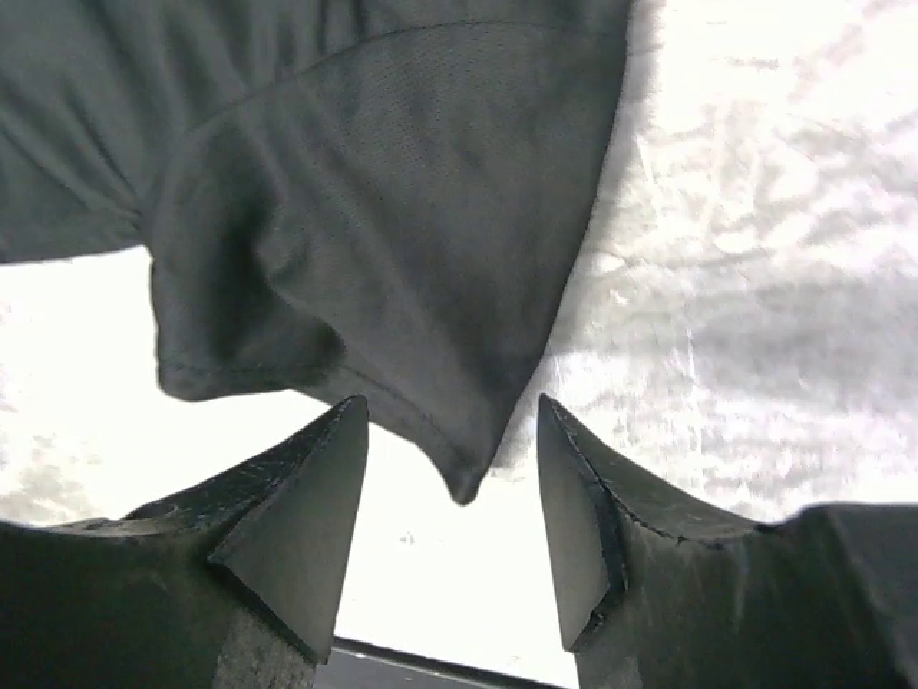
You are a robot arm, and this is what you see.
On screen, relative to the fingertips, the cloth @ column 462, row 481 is lower.
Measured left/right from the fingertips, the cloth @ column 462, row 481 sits 0.2 cm to the right.
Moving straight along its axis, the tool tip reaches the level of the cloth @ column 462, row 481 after 1.1 cm.
